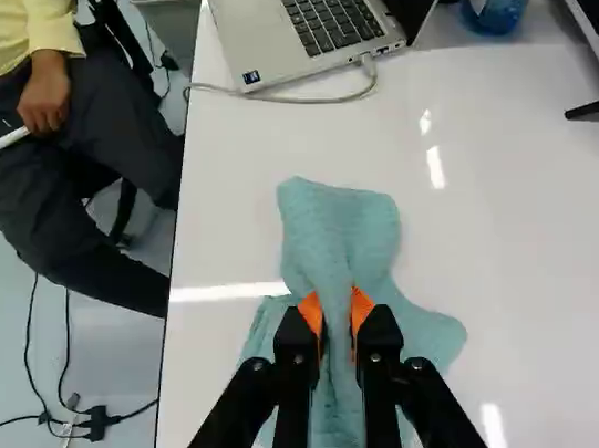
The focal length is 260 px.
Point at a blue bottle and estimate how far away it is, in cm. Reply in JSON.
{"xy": [501, 4], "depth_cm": 31.3}
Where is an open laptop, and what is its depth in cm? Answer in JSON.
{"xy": [292, 25], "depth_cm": 34.1}
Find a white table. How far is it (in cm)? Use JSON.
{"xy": [501, 263], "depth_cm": 25.1}
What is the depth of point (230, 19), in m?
0.35
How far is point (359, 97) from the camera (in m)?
0.32
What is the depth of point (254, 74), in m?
0.31
